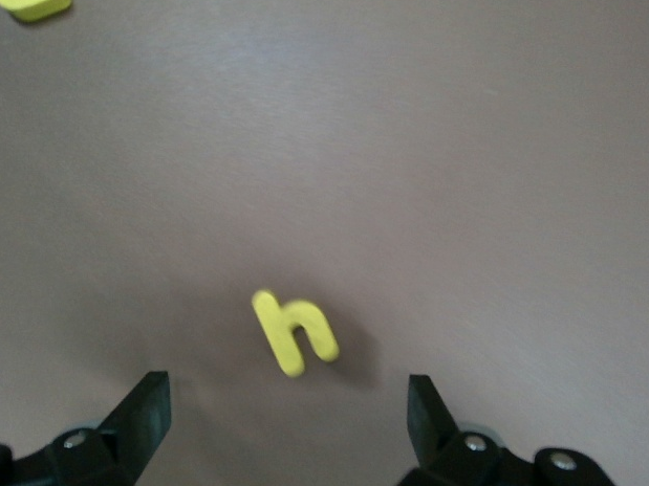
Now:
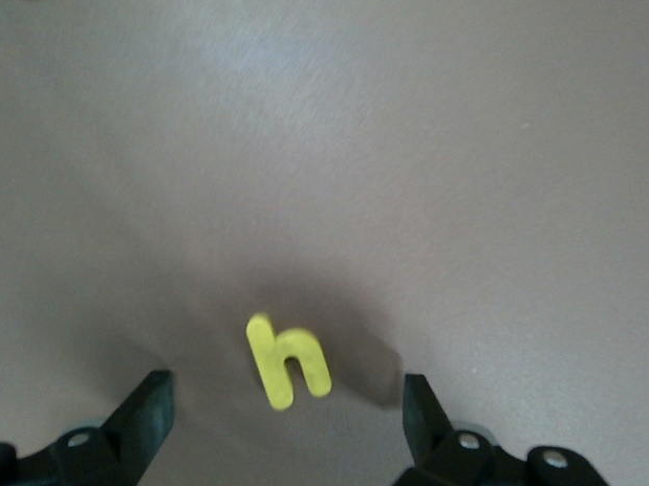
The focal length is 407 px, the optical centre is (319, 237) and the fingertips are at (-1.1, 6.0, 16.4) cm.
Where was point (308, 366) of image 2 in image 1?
[314, 332]
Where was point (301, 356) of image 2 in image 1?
[307, 324]
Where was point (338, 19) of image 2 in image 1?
[308, 17]
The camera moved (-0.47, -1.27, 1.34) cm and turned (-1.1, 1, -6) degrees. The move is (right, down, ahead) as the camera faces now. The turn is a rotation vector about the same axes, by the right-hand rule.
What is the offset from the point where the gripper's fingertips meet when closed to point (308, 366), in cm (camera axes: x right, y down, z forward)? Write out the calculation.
Same point in image 1: (314, 332)
Lens distortion: small
With the camera's turn undone = (314, 332) rotated by (1.1, -1, 6) degrees = (297, 322)
Shift in y = 322 - 366 = -44 px
Pixels from centre = 322 - 237 = 85 px
Depth = (focal length × move down - pixels from centre × move ahead) / shift = (407 × (-1.27) - 85 × 1.34) / (-44) = (-516.89 - 113.9) / (-44) = -630.79 / (-44) = 14.3 cm
Right of the camera = (x - centre x) × depth / focal length = (308 - 319) × 14.3 / 407 = -0.4 cm
Down from the camera = (y - centre y) × depth / focal length = (366 - 237) × 14.3 / 407 = 4.5 cm
Offset = (right, down, depth) - fingertips = (-0.4, 4.5, 14.3) - (-1.1, 6.0, 16.4) = (0.7, -1.5, -2.1) cm
Is that point where the fingertips would close? maybe
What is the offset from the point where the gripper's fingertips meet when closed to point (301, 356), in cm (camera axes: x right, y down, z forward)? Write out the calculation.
Same point in image 1: (307, 324)
Lens distortion: small
With the camera's turn undone = (307, 324) rotated by (1.1, -1, 6) degrees = (291, 314)
Shift in y = 314 - 356 = -42 px
Pixels from centre = 314 - 237 = 77 px
Depth = (focal length × move down - pixels from centre × move ahead) / shift = (407 × (-1.27) - 77 × 1.34) / (-42) = (-516.89 - 103.18) / (-42) = -620.07 / (-42) = 14.8 cm
Right of the camera = (x - centre x) × depth / focal length = (301 - 319) × 14.8 / 407 = -0.7 cm
Down from the camera = (y - centre y) × depth / focal length = (356 - 237) × 14.8 / 407 = 4.3 cm
Offset = (right, down, depth) - fingertips = (-0.7, 4.3, 14.8) - (-1.1, 6.0, 16.4) = (0.4, -1.7, -1.6) cm
Is that point where the fingertips would close? maybe
